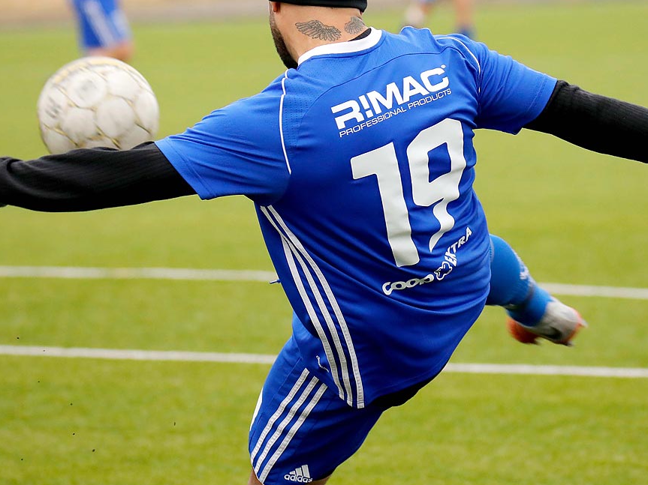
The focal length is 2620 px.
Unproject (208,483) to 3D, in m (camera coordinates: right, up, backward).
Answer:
(-0.43, -0.90, -9.82)

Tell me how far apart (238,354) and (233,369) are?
0.46 m

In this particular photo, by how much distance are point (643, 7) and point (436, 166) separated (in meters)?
52.0

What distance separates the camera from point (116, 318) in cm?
1411

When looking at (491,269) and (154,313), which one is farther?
(154,313)

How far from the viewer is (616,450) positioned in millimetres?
10250

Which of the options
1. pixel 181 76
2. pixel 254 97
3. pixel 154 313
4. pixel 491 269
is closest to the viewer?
pixel 254 97

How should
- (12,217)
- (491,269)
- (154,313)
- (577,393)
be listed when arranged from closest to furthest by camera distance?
(491,269), (577,393), (154,313), (12,217)

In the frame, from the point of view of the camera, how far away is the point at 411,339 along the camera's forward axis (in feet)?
20.7

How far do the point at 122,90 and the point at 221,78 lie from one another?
27090mm

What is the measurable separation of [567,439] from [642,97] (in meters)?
18.8

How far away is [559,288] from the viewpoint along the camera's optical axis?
14864mm

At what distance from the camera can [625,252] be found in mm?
16550

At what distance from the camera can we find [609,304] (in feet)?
46.7

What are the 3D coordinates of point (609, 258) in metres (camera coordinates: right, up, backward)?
(1.77, -0.10, -16.23)

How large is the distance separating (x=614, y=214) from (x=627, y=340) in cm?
581

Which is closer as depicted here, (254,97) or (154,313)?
(254,97)

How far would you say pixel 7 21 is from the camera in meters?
60.4

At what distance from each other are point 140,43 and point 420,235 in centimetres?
4013

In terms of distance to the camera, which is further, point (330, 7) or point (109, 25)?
point (109, 25)

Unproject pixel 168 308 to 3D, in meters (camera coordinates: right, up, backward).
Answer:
(-0.86, -0.37, -14.51)

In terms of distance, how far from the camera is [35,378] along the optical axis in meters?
12.2

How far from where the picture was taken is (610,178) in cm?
2169
